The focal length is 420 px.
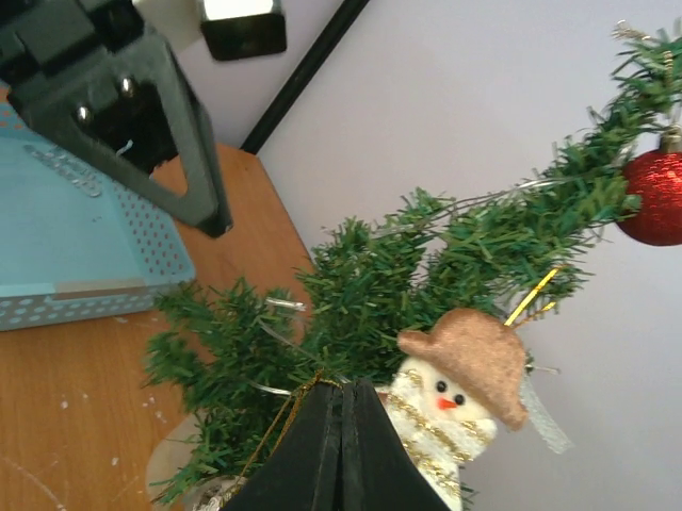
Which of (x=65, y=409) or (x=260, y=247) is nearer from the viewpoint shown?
(x=65, y=409)

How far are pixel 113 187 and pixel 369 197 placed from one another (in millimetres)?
409

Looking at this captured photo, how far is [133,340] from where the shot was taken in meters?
0.45

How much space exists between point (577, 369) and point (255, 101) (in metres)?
0.78

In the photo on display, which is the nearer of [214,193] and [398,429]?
[398,429]

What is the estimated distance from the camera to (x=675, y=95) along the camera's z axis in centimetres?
18.7

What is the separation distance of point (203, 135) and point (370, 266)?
4.35 inches

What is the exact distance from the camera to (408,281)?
243 millimetres

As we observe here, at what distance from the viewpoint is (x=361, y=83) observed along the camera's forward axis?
788 mm

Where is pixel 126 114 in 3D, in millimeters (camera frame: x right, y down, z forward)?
(-97, -63, 187)

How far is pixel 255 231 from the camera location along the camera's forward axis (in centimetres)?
74.0

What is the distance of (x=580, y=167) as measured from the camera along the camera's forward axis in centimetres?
21.2

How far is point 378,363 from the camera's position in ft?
0.72

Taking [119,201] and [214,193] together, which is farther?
[119,201]

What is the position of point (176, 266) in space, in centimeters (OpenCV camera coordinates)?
(-18.8, 1.5, 47.6)

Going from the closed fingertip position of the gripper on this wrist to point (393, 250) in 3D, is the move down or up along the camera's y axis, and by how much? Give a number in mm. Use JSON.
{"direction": "up", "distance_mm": 34}

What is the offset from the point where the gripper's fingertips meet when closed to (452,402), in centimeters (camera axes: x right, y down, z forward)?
(4.6, 3.1, 8.1)

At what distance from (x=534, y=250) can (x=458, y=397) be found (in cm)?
8.3

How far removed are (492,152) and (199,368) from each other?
530 millimetres

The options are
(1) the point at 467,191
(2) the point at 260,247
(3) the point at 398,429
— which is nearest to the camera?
(3) the point at 398,429

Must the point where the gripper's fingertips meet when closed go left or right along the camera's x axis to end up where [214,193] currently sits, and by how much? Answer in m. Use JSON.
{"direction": "left", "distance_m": 0.061}

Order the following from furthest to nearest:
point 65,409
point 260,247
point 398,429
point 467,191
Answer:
point 260,247
point 467,191
point 65,409
point 398,429

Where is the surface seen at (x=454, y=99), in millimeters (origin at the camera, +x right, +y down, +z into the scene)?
(182, -247, 665)

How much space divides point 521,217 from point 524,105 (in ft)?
1.50

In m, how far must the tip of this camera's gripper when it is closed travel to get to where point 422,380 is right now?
0.09

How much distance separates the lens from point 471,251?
0.677 feet

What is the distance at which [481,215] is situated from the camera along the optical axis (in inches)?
8.26
